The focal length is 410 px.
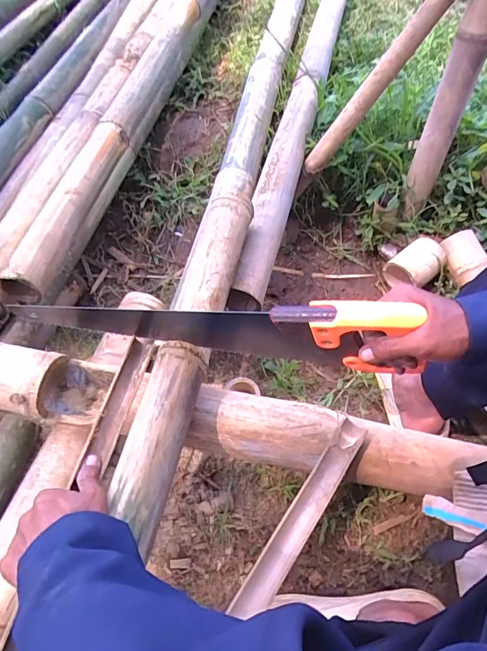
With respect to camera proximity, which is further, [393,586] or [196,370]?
[393,586]

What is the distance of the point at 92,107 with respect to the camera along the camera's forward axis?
85.7 cm

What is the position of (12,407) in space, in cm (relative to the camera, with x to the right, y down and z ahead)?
(-30.3, 10.7, 54.5)

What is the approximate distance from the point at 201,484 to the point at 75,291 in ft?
1.433

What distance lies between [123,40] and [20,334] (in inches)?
31.15

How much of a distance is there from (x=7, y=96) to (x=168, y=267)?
0.549m

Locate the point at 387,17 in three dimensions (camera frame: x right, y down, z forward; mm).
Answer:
(401, -855, 1143)

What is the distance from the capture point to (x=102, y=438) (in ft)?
1.562

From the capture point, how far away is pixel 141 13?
43.16 inches

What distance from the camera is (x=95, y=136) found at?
756mm

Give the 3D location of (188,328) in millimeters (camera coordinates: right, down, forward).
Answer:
(-64, 4, 486)

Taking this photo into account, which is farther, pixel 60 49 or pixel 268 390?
pixel 60 49

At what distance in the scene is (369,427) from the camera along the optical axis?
0.581 m

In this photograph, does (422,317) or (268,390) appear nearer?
(422,317)

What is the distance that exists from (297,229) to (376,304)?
0.553 m

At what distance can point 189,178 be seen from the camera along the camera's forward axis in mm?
970

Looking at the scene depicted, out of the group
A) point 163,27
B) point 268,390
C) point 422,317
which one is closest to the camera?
point 422,317

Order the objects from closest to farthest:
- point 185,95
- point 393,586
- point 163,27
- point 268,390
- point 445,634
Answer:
point 445,634
point 393,586
point 268,390
point 163,27
point 185,95

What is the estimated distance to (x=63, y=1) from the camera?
3.586 ft

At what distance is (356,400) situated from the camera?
0.721 meters

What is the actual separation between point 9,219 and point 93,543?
567 millimetres

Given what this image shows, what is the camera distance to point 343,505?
2.032 ft

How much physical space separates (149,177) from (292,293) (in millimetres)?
449
